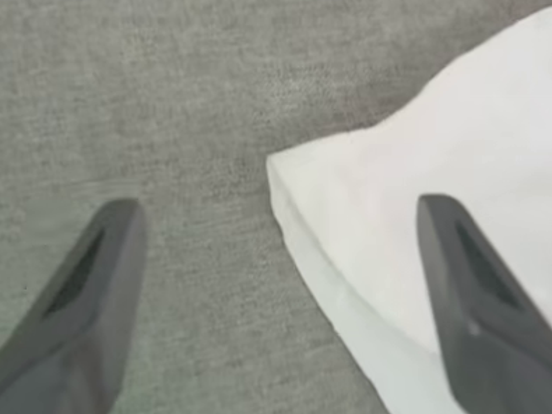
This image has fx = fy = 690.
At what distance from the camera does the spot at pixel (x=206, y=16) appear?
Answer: 17.7 cm
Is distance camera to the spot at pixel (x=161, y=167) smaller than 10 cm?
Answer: nope
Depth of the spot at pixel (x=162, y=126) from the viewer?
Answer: 17.0 cm
